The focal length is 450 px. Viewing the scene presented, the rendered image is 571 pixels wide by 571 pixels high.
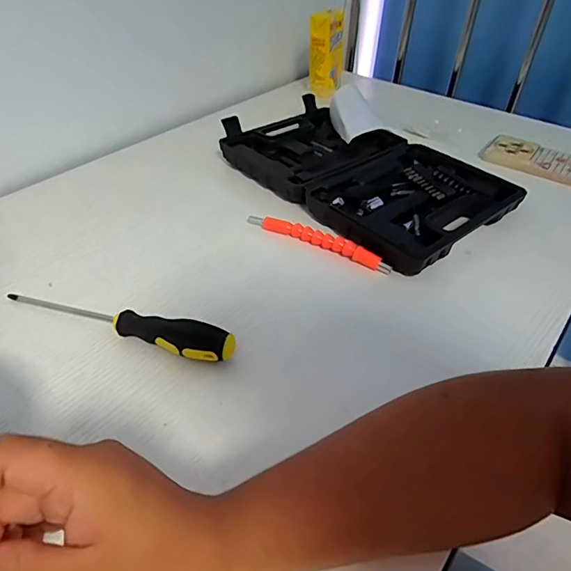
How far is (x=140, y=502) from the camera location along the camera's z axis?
0.192 metres

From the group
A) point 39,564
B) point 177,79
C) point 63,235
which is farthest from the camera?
point 177,79

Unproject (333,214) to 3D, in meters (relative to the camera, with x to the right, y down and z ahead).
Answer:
(0.052, -0.078, 0.494)

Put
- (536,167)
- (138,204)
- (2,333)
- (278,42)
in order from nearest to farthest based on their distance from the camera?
(2,333) < (138,204) < (536,167) < (278,42)

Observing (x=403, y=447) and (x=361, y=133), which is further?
(x=361, y=133)

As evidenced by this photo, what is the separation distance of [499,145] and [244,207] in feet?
1.293

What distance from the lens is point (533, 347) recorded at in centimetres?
40.4

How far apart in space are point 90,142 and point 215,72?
408 mm

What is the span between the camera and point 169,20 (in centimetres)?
112.2

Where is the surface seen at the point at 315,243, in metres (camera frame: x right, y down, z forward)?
(0.032, -0.046, 0.491)

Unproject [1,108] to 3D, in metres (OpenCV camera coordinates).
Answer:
(-0.735, -0.459, 1.175)

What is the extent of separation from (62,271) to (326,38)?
603mm

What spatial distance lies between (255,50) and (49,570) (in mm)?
1015

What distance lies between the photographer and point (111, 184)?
1.937 feet

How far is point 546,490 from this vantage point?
0.821ft

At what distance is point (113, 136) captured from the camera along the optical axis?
49.06 inches

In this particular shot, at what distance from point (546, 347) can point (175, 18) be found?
44.20 inches

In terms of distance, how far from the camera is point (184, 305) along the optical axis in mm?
422

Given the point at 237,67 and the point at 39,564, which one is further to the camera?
the point at 237,67

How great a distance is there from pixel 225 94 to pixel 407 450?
103.6 centimetres

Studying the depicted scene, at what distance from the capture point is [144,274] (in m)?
0.464

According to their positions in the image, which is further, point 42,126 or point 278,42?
point 42,126

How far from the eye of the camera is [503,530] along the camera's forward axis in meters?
0.253
